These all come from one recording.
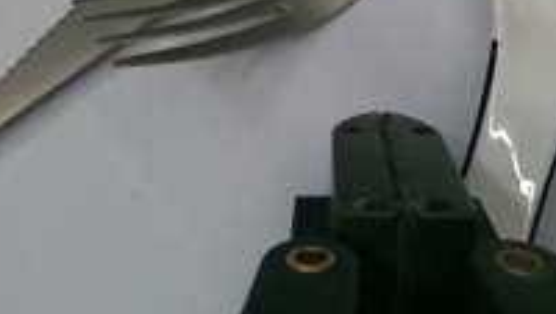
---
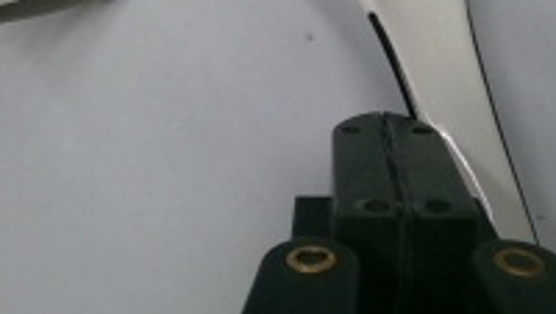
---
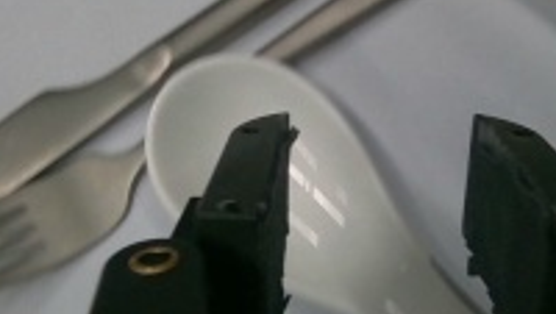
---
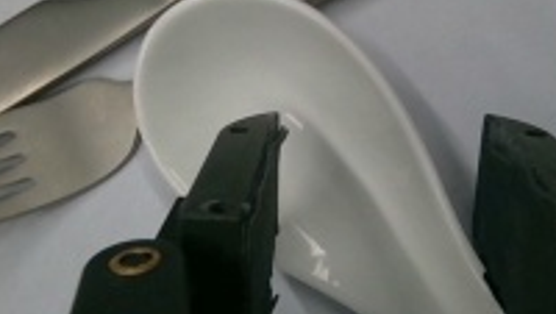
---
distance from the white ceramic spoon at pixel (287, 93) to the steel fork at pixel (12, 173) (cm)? It's about 6.4 centimetres.
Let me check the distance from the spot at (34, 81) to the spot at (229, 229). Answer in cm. ~8.4 centimetres
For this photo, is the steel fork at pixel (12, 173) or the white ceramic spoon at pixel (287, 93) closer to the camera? The white ceramic spoon is the nearer one.
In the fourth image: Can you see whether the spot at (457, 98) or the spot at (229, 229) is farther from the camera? The farther one is the spot at (457, 98).
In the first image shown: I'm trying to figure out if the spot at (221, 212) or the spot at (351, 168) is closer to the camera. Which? the spot at (351, 168)
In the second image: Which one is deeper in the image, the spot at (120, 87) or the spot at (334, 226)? The spot at (120, 87), I'd say.
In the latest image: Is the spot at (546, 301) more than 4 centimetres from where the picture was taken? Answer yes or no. Yes.
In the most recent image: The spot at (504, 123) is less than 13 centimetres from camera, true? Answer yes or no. Yes.
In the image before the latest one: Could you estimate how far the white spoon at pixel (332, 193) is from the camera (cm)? The depth is 14.1 centimetres.
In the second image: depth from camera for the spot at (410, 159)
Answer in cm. It's 8.2 centimetres away.
